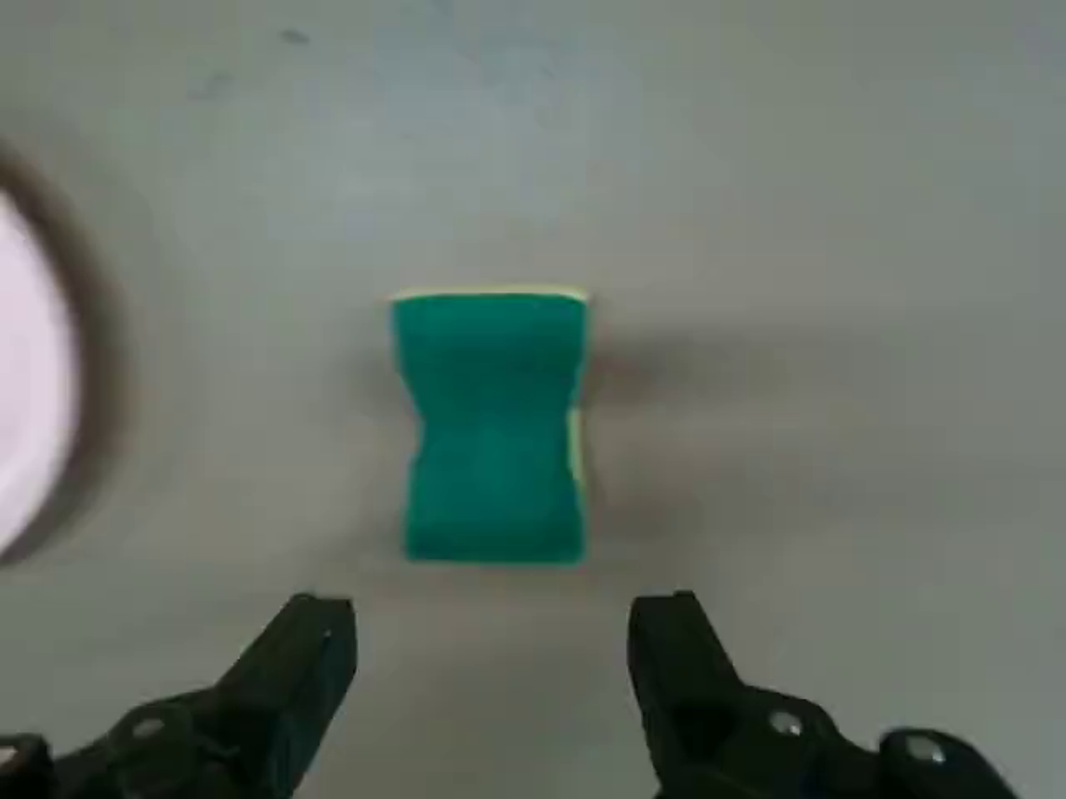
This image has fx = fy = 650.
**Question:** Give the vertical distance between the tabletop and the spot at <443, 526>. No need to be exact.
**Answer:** 3 centimeters.

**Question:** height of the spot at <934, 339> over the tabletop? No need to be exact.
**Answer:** 0 centimeters.

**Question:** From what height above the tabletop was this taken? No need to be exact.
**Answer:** 25 centimeters.

